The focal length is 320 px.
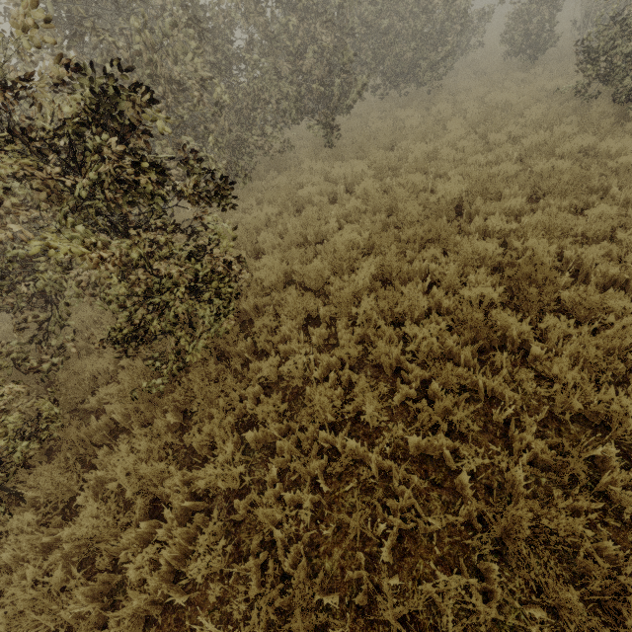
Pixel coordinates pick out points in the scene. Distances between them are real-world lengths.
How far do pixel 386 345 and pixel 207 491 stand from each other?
295 cm

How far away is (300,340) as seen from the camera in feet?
16.5

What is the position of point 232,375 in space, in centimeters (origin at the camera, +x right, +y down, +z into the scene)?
(-129, 93, 490)

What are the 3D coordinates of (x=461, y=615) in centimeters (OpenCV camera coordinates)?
(120, 246, 260)

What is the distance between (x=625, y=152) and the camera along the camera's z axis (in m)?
6.75

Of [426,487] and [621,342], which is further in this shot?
[621,342]

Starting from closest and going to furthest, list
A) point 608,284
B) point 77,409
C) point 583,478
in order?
point 583,478 < point 608,284 < point 77,409

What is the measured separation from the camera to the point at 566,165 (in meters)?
6.43

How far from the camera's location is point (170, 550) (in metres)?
3.06

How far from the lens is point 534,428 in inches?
127

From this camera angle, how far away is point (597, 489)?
2.99 m

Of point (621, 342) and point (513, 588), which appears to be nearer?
point (513, 588)

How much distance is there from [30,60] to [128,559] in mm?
5906

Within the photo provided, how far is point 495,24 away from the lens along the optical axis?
2589 centimetres

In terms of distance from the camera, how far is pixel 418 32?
1141cm

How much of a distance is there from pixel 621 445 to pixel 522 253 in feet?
10.7

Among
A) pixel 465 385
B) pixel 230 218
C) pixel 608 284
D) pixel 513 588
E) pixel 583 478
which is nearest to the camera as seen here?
pixel 513 588

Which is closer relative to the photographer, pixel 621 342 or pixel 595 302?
pixel 621 342

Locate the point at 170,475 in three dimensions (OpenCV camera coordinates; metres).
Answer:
(-1.69, 1.85, 3.67)

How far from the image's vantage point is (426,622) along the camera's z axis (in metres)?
2.61

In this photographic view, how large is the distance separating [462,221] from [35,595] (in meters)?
8.09

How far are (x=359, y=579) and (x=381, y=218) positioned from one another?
20.6 ft

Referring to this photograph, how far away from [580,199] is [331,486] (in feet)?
23.6
